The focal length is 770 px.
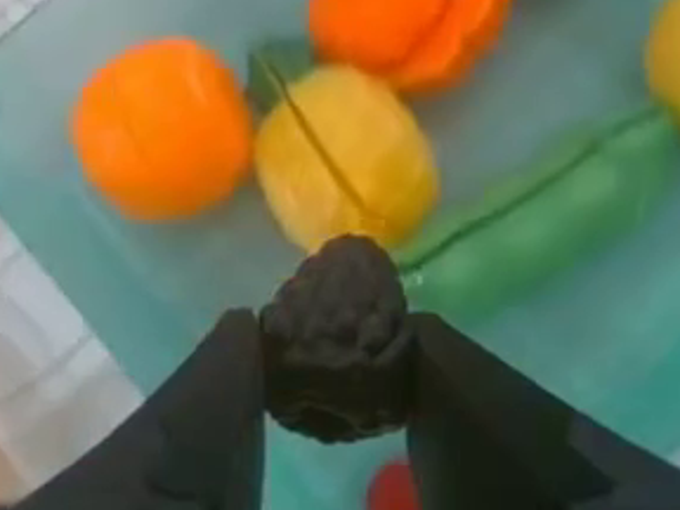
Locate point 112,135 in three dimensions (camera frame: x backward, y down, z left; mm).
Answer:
(-207, -33, 64)

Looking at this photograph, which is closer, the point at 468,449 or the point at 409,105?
the point at 468,449

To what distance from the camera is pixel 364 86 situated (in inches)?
8.34

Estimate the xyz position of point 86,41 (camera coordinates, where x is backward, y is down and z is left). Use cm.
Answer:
(-26.8, -7.8, 9.3)

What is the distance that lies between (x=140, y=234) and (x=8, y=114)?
2.73 inches

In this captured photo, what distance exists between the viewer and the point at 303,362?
10.4cm

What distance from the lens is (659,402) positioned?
9.21 inches

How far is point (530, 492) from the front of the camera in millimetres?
69

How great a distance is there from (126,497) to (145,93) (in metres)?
0.167

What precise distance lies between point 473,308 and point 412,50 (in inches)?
3.02

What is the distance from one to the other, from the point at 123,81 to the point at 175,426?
161mm

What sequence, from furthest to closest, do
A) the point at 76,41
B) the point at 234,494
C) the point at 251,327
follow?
the point at 76,41
the point at 251,327
the point at 234,494

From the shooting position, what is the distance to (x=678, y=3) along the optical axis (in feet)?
0.747

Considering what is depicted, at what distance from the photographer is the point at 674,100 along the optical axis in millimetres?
225

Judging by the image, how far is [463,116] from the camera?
25.3cm

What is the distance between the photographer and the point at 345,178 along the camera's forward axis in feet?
0.664

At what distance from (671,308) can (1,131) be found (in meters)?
0.230

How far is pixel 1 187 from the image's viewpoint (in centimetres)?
25.9

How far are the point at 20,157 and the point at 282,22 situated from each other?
0.342 feet

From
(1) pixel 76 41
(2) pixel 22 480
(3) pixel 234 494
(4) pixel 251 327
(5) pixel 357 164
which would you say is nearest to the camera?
(3) pixel 234 494

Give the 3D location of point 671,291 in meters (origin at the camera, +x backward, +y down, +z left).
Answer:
(-0.241, 0.011, -0.099)

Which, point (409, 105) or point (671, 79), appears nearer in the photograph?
point (671, 79)

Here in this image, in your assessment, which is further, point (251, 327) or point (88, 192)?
point (88, 192)
